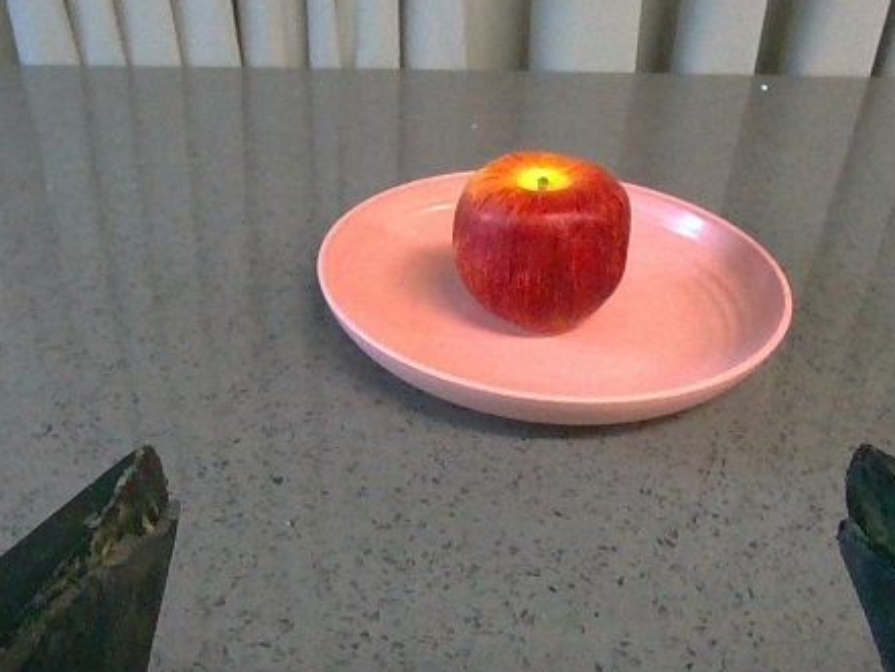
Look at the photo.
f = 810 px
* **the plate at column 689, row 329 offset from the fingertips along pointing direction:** 20.8 cm
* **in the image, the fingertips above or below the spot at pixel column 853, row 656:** above
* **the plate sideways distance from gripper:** 10.5 cm right
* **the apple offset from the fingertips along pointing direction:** 19.1 cm
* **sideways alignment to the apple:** 3.6 cm right
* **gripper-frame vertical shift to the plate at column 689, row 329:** 11.6 cm down
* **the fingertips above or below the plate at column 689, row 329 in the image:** below
